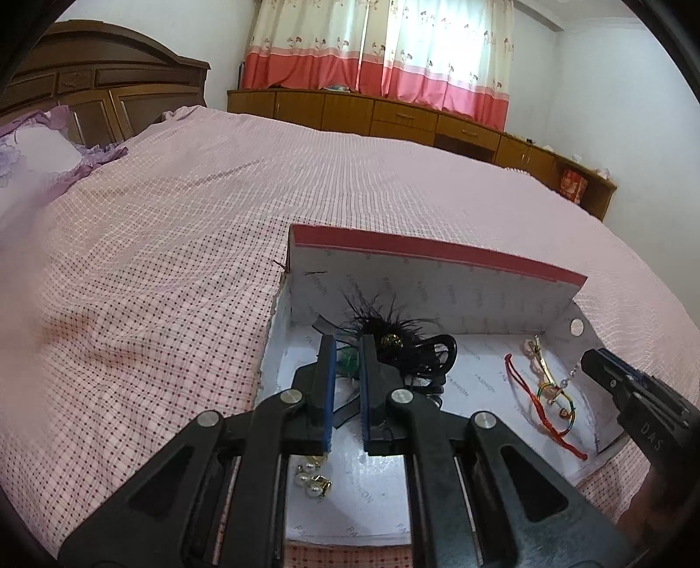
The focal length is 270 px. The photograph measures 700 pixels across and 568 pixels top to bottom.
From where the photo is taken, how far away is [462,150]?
1899 millimetres

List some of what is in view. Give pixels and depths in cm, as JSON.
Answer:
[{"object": "shallow box", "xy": [437, 258], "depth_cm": 17.3}, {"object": "gold hairpin", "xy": [540, 358], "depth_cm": 18.5}, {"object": "black feather hair clip", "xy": [393, 337], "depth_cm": 15.6}]

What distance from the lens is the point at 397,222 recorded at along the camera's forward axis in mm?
361

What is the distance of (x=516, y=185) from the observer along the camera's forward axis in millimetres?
797

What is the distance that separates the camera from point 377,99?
1.647 metres

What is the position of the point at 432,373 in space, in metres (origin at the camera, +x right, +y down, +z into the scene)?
(0.052, 0.057, 0.149)

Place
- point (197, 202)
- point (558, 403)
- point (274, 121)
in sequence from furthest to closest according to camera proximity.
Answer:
point (274, 121), point (197, 202), point (558, 403)

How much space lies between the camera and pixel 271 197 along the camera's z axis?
367mm

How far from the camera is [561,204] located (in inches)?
31.56

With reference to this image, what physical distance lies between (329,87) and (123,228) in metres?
1.992

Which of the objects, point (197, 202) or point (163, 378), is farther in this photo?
point (197, 202)

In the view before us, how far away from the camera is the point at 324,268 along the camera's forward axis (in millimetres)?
174

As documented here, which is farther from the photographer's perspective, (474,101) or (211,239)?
(474,101)

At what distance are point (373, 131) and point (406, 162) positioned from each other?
4.377 ft

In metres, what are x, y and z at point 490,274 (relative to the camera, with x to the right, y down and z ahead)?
(0.108, -0.004, 0.181)

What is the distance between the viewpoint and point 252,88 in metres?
1.575

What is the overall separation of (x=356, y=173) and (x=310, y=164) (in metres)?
0.105

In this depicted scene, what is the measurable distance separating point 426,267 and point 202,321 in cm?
16.5
